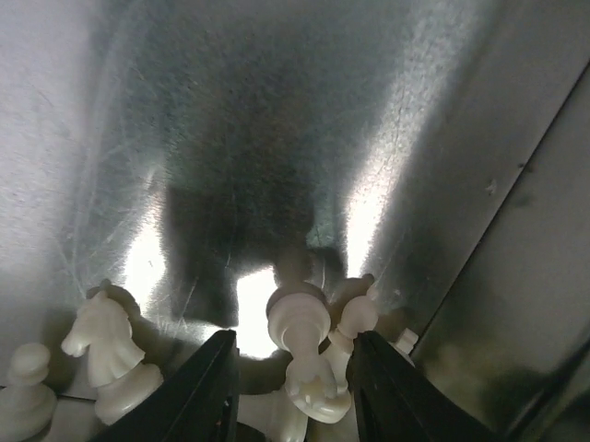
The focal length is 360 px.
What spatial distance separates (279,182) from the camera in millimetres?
90

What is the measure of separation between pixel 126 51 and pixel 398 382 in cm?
8.5

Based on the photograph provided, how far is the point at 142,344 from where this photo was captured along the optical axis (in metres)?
0.104

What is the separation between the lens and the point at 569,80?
0.088 meters

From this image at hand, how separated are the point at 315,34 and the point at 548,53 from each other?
56mm

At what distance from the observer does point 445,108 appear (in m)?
0.087

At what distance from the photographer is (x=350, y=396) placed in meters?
0.098

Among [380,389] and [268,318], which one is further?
[268,318]

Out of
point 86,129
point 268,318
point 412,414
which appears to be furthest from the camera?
point 268,318

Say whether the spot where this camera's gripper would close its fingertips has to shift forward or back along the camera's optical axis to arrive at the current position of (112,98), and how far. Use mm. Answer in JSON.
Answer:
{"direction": "back", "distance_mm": 17}

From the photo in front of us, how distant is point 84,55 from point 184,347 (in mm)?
79

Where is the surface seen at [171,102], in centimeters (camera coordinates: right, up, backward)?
(-2.7, 2.6, -8.0)

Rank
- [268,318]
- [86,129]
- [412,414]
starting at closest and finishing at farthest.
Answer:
[412,414] < [86,129] < [268,318]

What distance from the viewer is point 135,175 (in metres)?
0.085

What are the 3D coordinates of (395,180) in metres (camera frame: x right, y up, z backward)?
(0.027, 0.011, -0.093)

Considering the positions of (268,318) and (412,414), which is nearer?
(412,414)

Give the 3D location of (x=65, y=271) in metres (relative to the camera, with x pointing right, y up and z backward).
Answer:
(-0.059, -0.013, -0.093)

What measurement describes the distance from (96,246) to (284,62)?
65mm

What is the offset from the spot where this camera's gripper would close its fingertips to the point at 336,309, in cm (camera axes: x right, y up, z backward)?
(1.2, 0.9, -1.2)

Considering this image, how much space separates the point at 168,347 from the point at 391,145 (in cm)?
8.4

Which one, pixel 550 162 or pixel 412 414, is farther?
pixel 550 162

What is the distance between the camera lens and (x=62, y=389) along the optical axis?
0.107 m

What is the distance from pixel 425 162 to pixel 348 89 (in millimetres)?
28

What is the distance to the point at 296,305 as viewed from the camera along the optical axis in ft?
0.330

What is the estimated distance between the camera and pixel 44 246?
3.52 inches

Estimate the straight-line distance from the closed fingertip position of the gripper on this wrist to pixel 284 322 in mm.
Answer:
9

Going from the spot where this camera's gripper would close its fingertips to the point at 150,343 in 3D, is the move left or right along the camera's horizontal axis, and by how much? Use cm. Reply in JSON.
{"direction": "left", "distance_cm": 4.2}
